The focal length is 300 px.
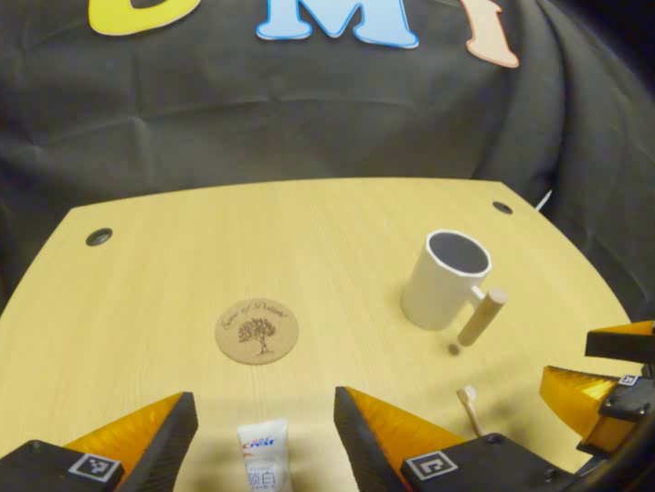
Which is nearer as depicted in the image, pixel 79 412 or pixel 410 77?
pixel 79 412

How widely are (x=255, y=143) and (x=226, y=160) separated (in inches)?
3.66

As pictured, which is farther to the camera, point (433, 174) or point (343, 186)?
point (433, 174)

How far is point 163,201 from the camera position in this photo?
578 mm

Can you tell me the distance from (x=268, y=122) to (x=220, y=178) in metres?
0.215

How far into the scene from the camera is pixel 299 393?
0.256 meters

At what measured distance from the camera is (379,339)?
32.6 centimetres

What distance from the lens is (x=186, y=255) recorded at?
43.1 cm

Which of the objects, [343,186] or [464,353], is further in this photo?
[343,186]

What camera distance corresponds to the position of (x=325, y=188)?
65.8 cm

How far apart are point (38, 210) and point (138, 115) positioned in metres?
0.511

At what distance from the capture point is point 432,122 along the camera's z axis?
0.742m

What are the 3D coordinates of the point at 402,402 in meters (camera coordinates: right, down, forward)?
(0.086, 0.178, 0.256)

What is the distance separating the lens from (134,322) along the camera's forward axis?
1.015 feet

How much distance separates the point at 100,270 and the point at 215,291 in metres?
0.231

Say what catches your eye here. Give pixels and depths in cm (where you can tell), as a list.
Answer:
- cup (446,281): 30.2 cm
- white toothpaste tube (268,486)
- round cork coaster (256,332): 32.2 cm

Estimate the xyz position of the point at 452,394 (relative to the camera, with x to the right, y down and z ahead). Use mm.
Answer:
(149, 179, 266)

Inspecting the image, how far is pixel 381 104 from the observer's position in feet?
2.281
